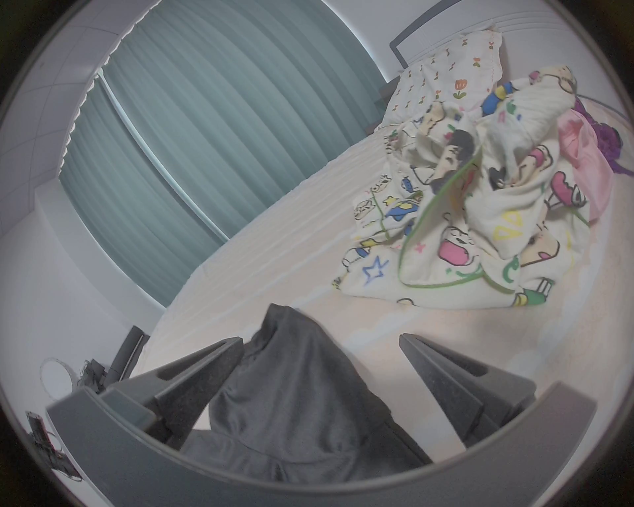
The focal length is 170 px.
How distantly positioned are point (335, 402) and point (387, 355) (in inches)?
1.83

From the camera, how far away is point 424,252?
10.9 cm

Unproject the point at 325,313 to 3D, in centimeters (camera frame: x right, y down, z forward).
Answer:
(0.9, 5.9, 16.5)

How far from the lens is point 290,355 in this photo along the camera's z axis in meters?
0.134

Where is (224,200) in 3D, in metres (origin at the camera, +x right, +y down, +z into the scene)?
(-0.750, -0.429, 1.240)

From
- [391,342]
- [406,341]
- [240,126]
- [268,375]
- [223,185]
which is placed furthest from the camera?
[223,185]

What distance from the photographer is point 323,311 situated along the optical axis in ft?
0.554

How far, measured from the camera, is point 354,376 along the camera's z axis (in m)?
0.101

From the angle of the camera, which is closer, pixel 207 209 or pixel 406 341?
pixel 406 341

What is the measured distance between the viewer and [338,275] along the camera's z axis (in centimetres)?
17.6

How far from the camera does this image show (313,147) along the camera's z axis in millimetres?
1132

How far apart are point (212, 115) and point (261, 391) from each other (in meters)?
1.511

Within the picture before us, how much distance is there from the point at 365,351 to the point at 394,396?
39mm

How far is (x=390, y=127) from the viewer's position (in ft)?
2.326

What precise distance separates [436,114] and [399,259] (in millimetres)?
121

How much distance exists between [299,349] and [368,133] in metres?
1.456

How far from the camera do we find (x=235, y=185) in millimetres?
1199

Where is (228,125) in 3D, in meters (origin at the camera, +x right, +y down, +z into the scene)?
(-0.631, -0.909, 0.951)

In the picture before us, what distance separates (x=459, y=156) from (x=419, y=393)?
0.142 m

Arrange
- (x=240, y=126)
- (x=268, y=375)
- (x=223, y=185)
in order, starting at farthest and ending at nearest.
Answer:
(x=223, y=185)
(x=240, y=126)
(x=268, y=375)

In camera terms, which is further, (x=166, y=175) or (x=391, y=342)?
(x=166, y=175)

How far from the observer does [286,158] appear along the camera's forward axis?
1.148 metres
